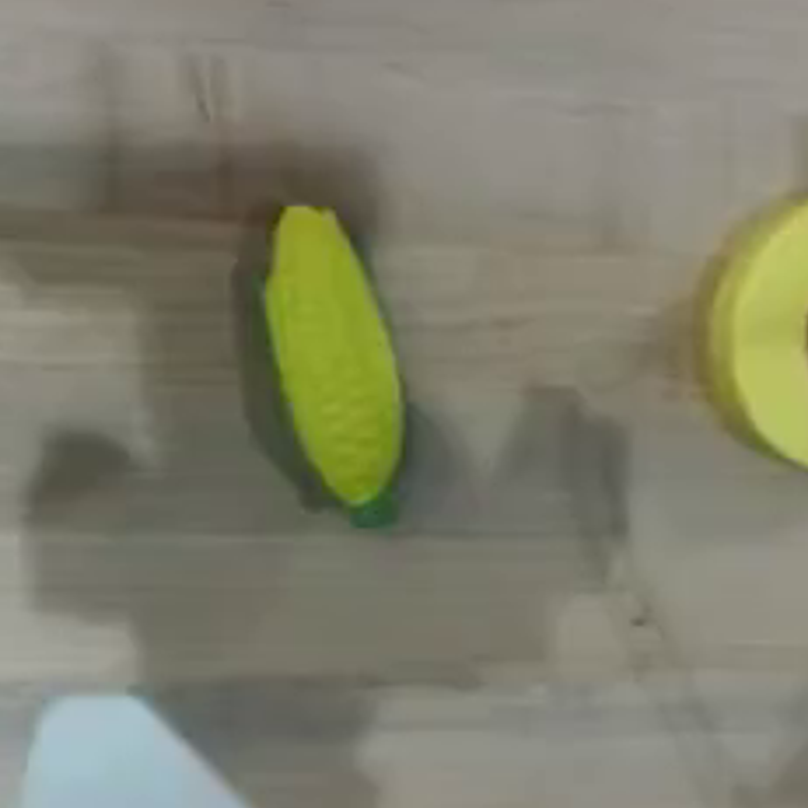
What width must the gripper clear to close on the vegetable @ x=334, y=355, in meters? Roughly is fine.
0.03 m

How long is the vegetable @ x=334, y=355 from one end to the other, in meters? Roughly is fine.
0.09 m

